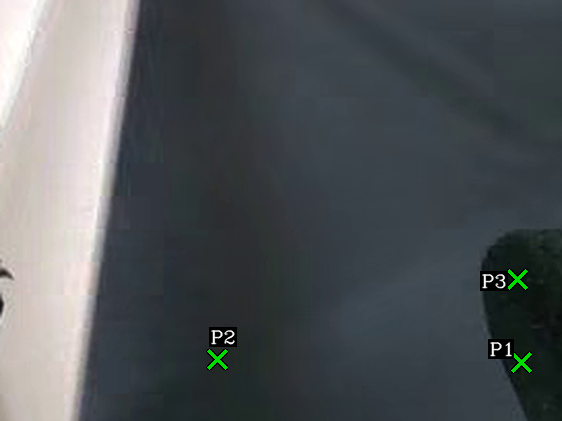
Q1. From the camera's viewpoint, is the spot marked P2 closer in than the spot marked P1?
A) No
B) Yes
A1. A

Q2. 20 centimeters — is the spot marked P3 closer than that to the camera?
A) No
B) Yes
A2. B

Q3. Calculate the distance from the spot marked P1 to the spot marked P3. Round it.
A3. 1 centimeter

